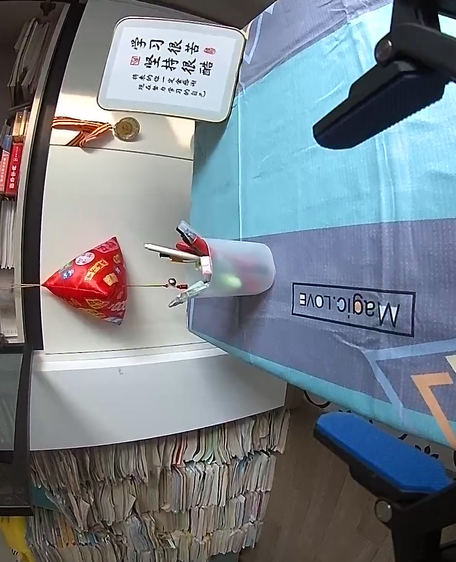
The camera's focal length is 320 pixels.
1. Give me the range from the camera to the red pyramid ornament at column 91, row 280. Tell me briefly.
0.603 m, roughly.
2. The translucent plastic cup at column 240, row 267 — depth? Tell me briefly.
0.385 m or so.
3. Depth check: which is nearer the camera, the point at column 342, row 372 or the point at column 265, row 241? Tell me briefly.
The closer one is the point at column 342, row 372.
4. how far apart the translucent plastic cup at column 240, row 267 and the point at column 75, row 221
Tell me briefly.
They're about 0.507 m apart.
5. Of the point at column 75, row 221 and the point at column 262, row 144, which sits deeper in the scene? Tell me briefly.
It would be the point at column 75, row 221.
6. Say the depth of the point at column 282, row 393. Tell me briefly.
Depth: 1.034 m.
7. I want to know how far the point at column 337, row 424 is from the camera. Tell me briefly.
Close to 0.096 m.
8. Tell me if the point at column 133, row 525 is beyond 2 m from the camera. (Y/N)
N
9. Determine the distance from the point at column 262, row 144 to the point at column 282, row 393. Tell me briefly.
approx 0.859 m
